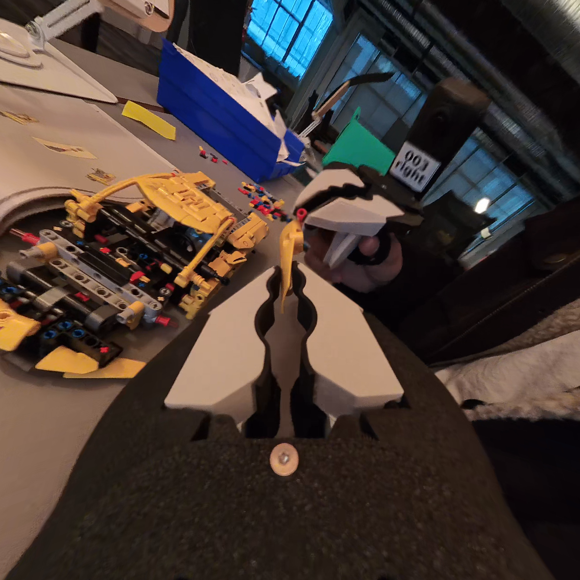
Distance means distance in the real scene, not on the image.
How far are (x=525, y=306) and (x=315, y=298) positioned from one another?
25.6 cm

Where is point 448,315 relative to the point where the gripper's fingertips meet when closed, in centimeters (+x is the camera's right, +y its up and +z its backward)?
(20.3, -4.7, -15.8)

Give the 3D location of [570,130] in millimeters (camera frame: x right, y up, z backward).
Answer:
(4321, 2461, -3745)

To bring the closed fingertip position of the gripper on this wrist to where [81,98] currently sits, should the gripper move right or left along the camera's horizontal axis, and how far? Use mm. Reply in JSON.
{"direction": "left", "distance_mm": 295}

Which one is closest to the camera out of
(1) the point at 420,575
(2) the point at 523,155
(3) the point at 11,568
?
(1) the point at 420,575

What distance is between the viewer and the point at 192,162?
0.414 meters

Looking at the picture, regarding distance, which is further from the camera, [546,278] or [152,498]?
[546,278]

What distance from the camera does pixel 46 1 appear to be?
2.181m

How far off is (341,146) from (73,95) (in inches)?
48.94

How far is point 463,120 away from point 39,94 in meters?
0.458

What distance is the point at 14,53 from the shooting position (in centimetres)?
30.0

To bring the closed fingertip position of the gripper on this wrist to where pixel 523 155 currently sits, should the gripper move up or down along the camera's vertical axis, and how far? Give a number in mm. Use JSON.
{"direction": "up", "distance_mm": 2555}

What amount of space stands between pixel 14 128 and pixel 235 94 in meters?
0.444

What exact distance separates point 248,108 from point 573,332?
0.613m

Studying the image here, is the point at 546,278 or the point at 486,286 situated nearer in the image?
the point at 546,278

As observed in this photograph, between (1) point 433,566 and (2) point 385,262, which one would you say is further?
(2) point 385,262

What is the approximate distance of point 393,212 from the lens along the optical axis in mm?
185

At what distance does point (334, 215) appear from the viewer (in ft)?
0.484

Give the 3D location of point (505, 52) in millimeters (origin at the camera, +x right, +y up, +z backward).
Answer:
(3235, 3565, -3647)

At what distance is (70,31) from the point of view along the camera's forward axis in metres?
1.976

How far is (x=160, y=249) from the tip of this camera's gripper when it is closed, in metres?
0.104

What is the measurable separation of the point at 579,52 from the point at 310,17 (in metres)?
4.776

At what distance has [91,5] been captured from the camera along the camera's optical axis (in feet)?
1.033

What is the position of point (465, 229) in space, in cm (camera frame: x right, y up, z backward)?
(84.8, 29.4, -117.4)

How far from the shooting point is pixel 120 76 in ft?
1.589

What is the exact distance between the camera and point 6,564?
0.092 metres

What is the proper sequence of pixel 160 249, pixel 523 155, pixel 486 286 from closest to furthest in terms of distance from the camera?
pixel 160 249 → pixel 486 286 → pixel 523 155
